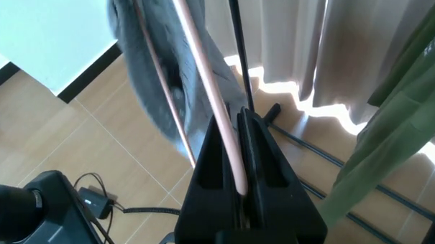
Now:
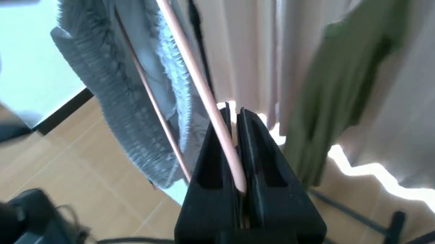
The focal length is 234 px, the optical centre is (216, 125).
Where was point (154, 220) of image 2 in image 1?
[179, 191]
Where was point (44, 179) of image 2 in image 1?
[71, 146]
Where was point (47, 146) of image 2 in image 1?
[71, 114]
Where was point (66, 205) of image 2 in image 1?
[94, 173]
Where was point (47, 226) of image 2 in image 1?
[66, 214]
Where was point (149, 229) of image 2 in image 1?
[175, 200]
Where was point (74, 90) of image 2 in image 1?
[93, 56]
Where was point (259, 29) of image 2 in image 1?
out of view
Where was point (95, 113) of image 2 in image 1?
[116, 79]
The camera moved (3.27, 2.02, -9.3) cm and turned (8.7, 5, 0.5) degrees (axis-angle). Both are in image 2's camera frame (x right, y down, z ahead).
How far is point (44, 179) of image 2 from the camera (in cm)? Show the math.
Same point in image 1: (71, 146)
Lens distortion: small
Corrected for the turn = (71, 146) rotated by (-8.7, -5, -0.5) degrees = (37, 187)
Disparity in y = 187 - 179 = 8 px, too small to triangulate
Depth ≈ 139.4 cm
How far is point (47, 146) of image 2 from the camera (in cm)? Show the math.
Same point in image 1: (71, 114)
Lens distortion: small
Corrected for the turn = (71, 114) rotated by (-8.7, -5, -0.5) degrees = (40, 152)
Disparity in x = 40 - 47 = -7 px, too small to triangulate
Depth ≈ 153.8 cm
